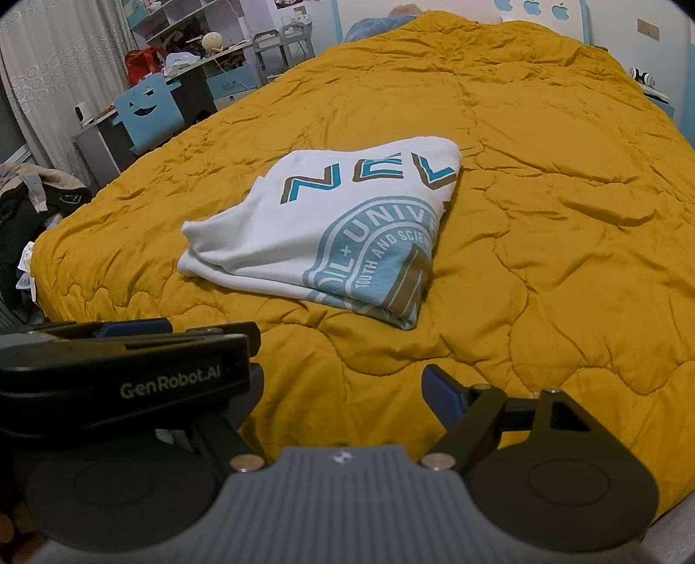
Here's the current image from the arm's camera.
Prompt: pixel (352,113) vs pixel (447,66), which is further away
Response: Looking at pixel (352,113) and pixel (447,66), the one further back is pixel (447,66).

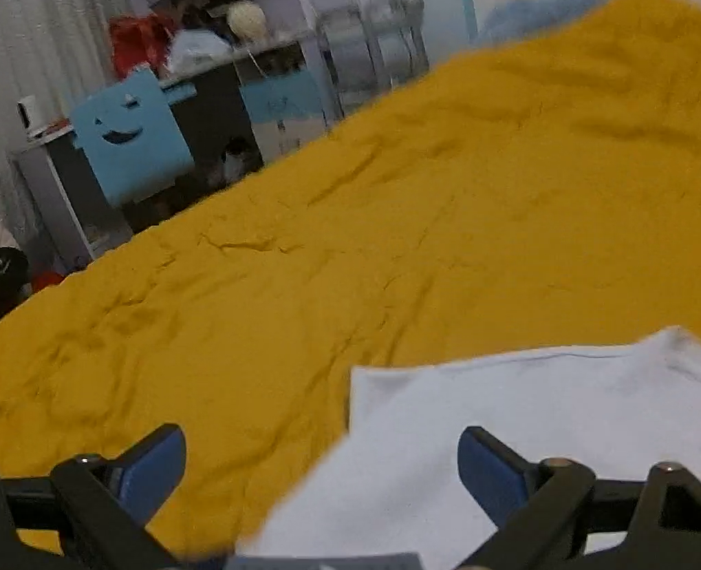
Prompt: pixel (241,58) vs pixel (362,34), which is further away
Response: Looking at pixel (241,58) and pixel (362,34), the one further back is pixel (241,58).

